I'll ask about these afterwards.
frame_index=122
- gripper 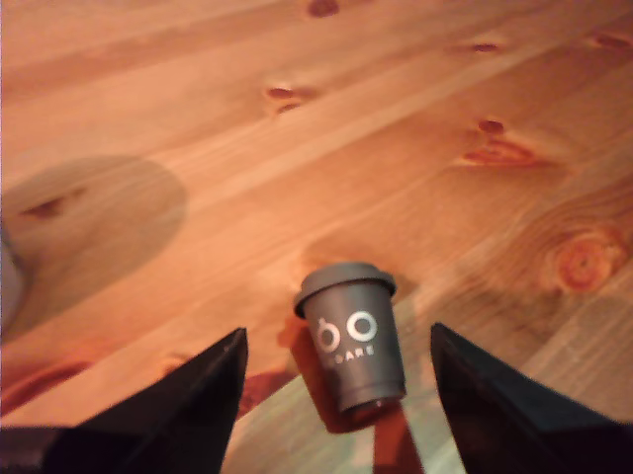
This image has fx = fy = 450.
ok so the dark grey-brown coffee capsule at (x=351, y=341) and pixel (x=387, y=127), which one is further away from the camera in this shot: pixel (x=387, y=127)
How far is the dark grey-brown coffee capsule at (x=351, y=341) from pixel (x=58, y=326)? 4 inches
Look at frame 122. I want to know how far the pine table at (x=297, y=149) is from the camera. 10 inches
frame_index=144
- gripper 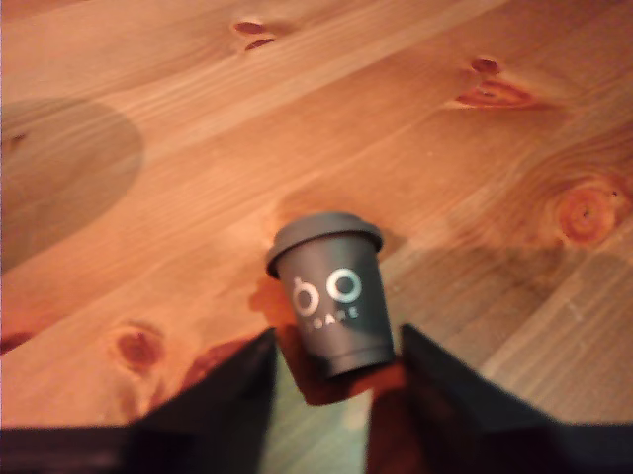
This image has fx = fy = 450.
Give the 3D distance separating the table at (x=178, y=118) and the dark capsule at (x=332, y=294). 5 inches
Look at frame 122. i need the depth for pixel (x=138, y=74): 11 inches
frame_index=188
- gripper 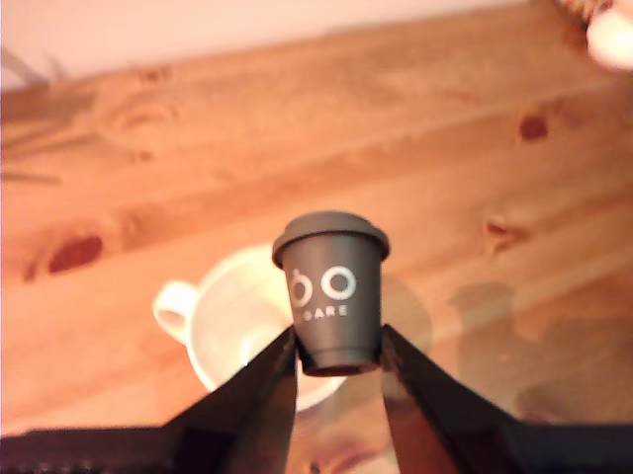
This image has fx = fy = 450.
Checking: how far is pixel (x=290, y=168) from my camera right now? 15 inches
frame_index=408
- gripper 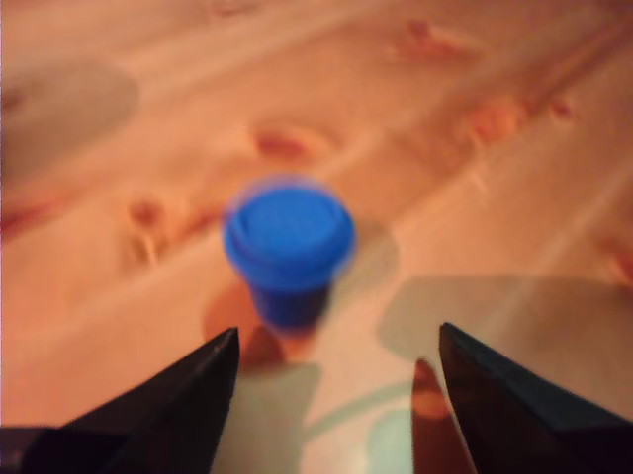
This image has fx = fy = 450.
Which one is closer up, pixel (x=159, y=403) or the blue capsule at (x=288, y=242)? pixel (x=159, y=403)
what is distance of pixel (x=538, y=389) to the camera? 3 inches
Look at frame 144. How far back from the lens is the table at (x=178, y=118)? 8 inches
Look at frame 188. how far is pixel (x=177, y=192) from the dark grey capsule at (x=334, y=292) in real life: 11 inches
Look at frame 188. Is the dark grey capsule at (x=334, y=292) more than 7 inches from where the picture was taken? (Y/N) N
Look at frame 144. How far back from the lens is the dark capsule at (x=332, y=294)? 5 inches
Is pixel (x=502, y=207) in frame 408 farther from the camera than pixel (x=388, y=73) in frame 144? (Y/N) N
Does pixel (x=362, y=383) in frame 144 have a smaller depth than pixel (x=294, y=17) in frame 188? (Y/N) Y
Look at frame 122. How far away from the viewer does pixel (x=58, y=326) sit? 6 inches
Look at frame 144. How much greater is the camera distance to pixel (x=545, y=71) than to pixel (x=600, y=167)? 2 inches
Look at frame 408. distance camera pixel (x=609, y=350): 6 inches
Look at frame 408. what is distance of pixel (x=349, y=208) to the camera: 7 inches
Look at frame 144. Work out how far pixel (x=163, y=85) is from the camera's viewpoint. 8 inches
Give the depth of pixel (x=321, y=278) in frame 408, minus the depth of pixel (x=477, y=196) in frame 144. -3 inches
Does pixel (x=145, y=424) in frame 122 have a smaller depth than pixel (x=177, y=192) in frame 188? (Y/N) Y
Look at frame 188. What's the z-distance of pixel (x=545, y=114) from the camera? 17 inches
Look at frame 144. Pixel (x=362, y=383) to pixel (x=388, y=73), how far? 6 inches
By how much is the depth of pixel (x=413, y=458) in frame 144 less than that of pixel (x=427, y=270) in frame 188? 8 inches
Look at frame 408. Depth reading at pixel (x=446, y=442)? 5 inches
